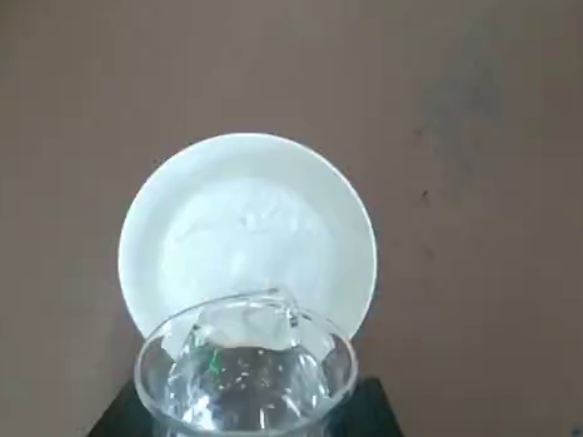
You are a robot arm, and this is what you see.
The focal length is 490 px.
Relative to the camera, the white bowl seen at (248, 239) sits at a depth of 26.4 cm.
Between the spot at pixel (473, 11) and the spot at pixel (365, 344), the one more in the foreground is the spot at pixel (365, 344).
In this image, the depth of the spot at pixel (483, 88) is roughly 31.4 cm.
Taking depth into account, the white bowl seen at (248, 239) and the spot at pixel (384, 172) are 9.2 cm apart.
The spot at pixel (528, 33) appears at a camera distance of 32.7 cm.
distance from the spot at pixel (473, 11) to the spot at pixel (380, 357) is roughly 23.2 cm
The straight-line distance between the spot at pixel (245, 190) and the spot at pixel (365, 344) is 10.8 cm.
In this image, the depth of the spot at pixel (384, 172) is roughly 29.1 cm.
